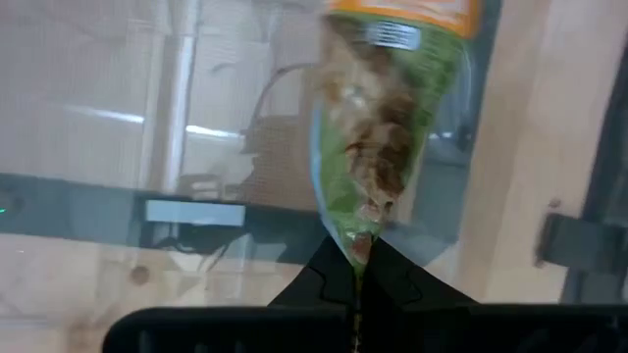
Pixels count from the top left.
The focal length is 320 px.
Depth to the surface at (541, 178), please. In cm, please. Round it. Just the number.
16
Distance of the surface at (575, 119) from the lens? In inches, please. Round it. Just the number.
6
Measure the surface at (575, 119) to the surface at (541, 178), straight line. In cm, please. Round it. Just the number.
3
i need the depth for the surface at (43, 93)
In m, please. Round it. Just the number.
0.13
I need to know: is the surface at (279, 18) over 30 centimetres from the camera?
No.
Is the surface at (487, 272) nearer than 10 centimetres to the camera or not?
No.
